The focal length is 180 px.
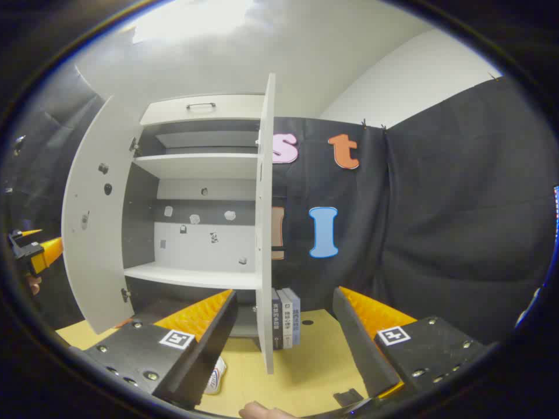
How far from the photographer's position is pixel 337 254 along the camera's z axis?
903 millimetres

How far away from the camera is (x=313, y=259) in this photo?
901 mm

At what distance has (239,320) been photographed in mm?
502

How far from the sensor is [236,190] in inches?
29.42

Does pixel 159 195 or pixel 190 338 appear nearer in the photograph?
pixel 190 338

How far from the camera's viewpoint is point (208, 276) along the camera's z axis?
557 mm

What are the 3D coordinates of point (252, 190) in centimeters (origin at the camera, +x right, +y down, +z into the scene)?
(-11.7, -9.4, 75.7)

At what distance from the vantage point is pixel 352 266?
2.889 ft

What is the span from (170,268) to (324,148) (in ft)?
3.494

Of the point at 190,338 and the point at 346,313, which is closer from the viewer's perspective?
the point at 190,338

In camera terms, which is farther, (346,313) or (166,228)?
(166,228)

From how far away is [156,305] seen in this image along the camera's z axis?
1.649 ft

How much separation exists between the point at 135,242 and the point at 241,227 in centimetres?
48.3

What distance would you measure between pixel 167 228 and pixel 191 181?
0.270m

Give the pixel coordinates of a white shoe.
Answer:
(215, 375)

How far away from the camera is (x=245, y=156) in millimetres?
491

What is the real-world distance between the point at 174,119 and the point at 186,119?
2.37 inches

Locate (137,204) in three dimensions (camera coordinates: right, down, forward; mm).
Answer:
(-566, -40, 518)
